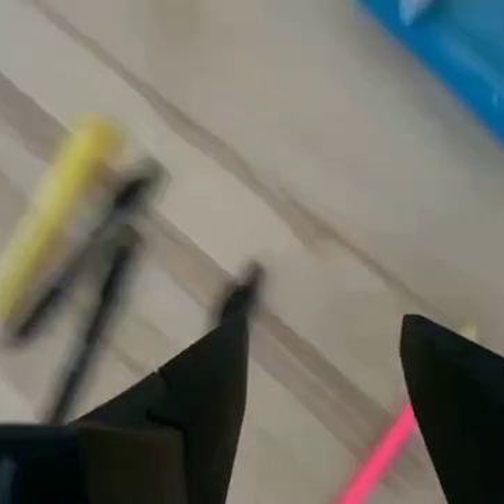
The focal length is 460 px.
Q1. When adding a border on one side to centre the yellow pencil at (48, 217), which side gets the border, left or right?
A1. left

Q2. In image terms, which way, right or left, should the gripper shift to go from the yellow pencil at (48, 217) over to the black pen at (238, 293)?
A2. right

